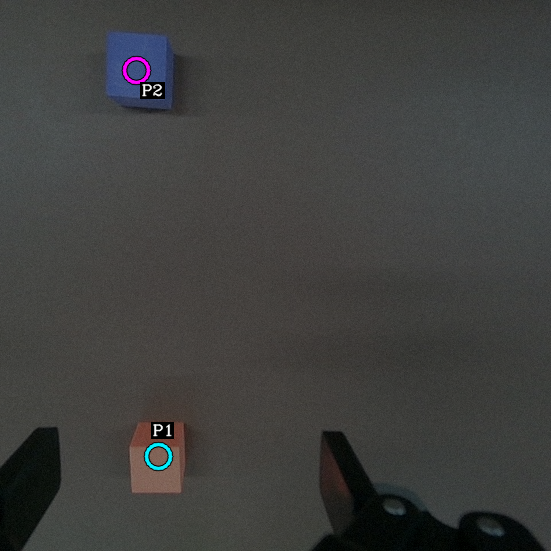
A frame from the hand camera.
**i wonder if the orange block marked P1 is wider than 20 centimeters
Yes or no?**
no

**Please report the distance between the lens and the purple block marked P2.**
around 44.1 centimeters

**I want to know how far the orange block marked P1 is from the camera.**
around 53.2 centimeters

